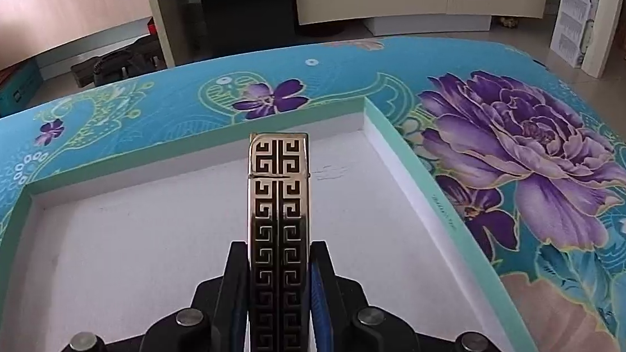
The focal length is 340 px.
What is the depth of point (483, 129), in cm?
24.9
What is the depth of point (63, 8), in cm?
115.1
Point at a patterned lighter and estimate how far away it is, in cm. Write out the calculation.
Location: (277, 164)
Edge pixels: (249, 249), (308, 249)
Apparent size = 308 - 249 = 59 px
Real size ≈ 1.9 cm
Distance from the camera = focal length · real size / apparent size = 340 · 1.9 / 59 = 10.9 cm
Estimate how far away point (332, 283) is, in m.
0.091
